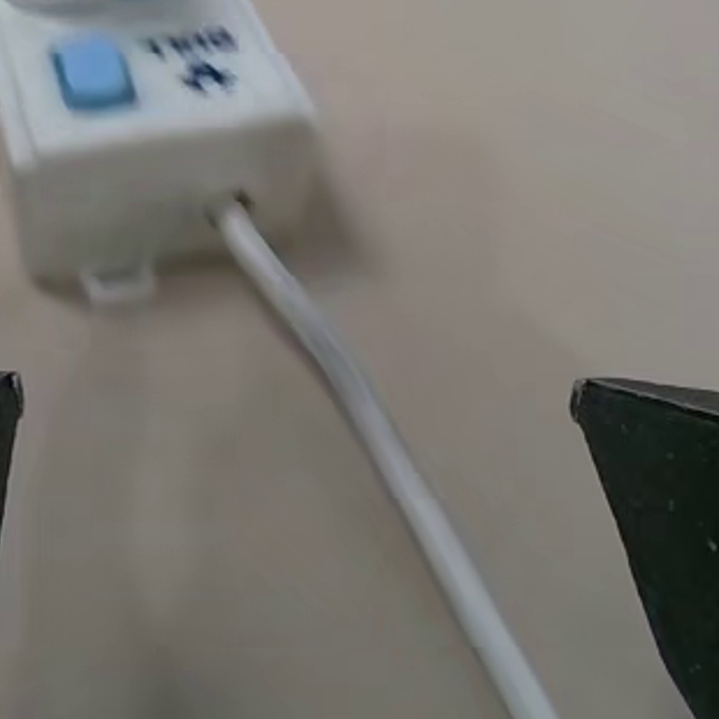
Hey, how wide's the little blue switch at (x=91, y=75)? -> Just about 1.4 centimetres.
